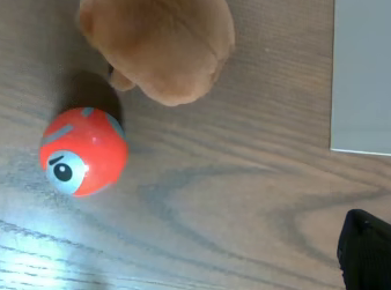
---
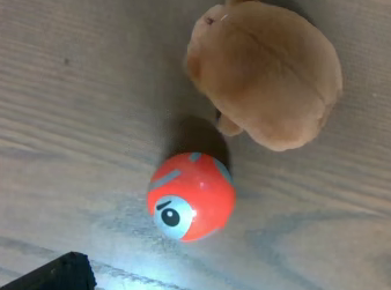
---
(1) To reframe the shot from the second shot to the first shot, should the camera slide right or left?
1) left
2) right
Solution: 2) right
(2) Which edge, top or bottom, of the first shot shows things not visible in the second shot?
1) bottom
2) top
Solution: 1) bottom
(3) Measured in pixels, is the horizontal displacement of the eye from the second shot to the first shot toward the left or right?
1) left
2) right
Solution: 1) left
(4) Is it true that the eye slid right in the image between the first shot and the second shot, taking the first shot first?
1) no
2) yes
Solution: 2) yes
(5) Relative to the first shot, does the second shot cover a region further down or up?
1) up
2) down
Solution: 1) up
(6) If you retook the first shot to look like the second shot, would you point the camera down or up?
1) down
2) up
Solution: 2) up
